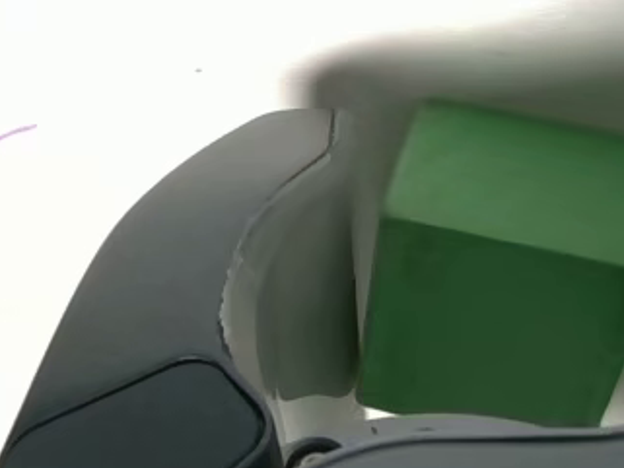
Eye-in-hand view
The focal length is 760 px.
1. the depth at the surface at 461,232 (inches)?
4.2
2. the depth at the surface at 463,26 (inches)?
5.1
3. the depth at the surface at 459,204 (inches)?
4.4
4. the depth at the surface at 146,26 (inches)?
5.8
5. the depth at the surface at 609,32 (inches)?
4.8
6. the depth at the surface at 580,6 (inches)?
4.8
